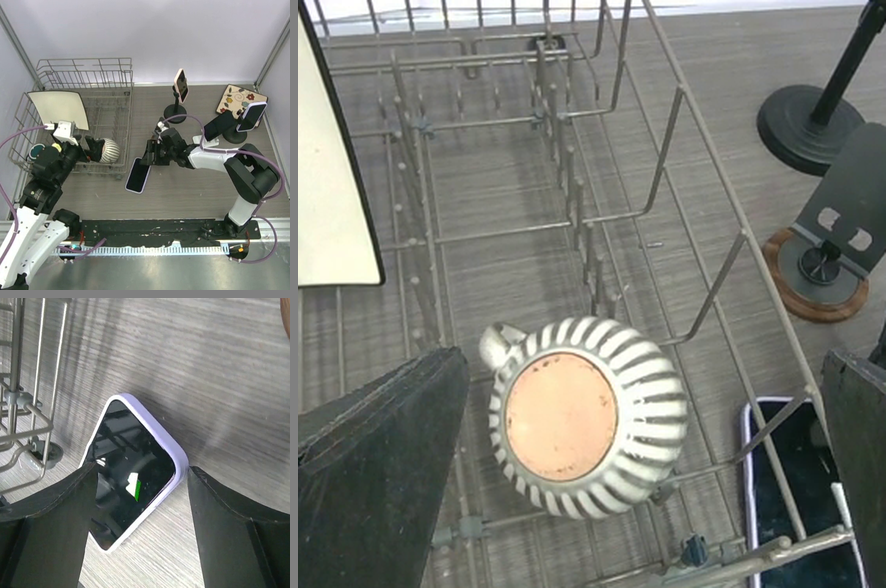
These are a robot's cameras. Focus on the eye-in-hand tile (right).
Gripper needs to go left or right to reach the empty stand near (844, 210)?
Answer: right
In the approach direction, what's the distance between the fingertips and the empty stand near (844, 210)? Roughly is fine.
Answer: 24 cm
